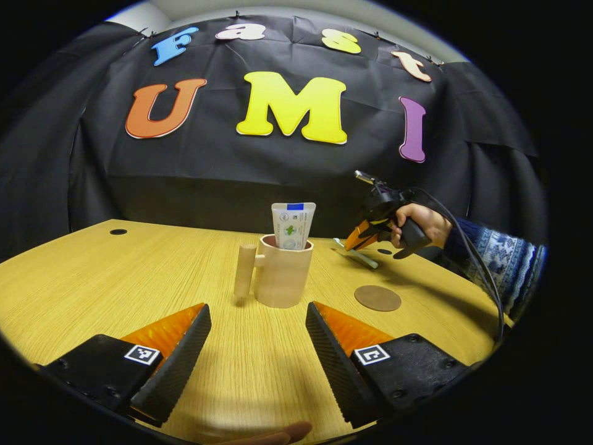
- If I'm looking through this camera, how far away is the white toothpaste tube at column 293, row 224?
- Estimated at 21.0 centimetres.
- Depth reading at the round brown coaster at column 377, row 298?
- 29.0 centimetres.
- How far back from the lens is the pale wooden cup at column 283, row 274?
- Its depth is about 22.6 centimetres.
- Depth of the toothbrush at column 362, row 257 from the viewer?
- It's roughly 46.0 centimetres from the lens.
- Give me the range from the camera to the wooden table at column 103, row 278.
- It's about 16.5 centimetres away.
- depth of the surface at column 405, row 245
- It's roughly 33.3 centimetres from the lens.
